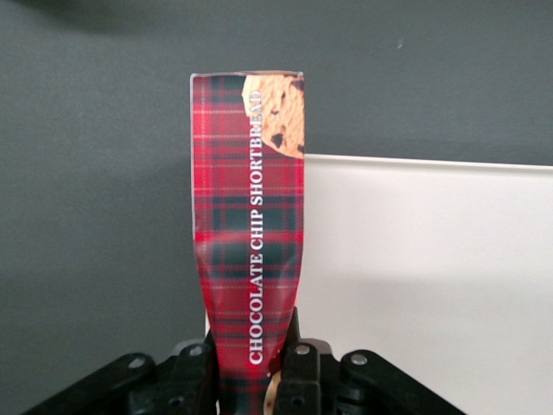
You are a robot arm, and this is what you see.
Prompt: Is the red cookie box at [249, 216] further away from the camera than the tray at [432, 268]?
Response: No

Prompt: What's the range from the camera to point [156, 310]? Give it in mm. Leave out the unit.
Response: 264

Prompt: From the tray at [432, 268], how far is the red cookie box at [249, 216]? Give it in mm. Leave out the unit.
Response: 237

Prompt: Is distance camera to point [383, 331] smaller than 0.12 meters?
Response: No

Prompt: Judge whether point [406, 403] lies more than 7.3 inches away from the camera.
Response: No

